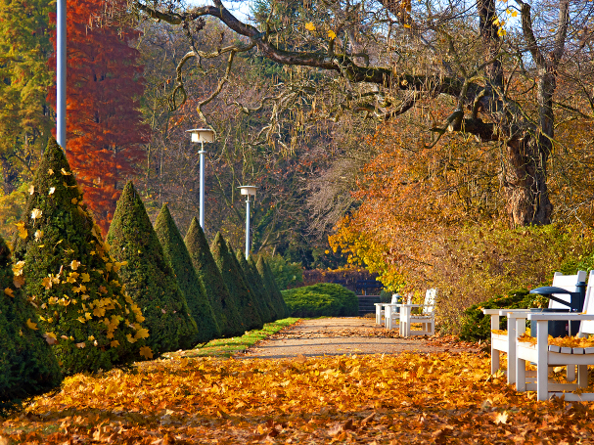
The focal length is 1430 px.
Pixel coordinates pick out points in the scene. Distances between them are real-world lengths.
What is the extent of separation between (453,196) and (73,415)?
2326 cm

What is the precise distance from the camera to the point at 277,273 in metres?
65.8

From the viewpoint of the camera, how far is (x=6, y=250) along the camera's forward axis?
1046 cm

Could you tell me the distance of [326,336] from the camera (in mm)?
28673

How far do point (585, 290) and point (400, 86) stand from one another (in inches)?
476

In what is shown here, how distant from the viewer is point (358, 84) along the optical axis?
2750 centimetres

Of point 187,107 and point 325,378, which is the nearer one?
point 325,378

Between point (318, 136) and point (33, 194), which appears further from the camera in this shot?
point (318, 136)

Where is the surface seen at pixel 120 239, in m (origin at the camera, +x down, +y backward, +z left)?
(0.20, -17.37, 2.14)

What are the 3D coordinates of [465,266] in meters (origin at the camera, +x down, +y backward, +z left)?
(0.78, -25.32, -2.99)

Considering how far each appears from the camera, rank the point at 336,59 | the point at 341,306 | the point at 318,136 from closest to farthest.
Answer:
the point at 336,59 < the point at 341,306 < the point at 318,136

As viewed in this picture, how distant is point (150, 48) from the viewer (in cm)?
6674

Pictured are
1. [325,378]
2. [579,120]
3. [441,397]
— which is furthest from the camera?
[579,120]

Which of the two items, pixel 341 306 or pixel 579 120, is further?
pixel 341 306

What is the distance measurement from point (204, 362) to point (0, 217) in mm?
39172

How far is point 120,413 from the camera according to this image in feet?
33.9

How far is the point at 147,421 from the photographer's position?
9686 millimetres

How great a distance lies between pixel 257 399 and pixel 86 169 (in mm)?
44494

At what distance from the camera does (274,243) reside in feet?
235

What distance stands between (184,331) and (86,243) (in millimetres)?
3647

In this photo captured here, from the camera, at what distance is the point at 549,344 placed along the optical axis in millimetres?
10488

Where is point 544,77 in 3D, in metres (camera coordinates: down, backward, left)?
(-2.37, -23.38, -4.06)

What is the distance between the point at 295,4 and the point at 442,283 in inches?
228
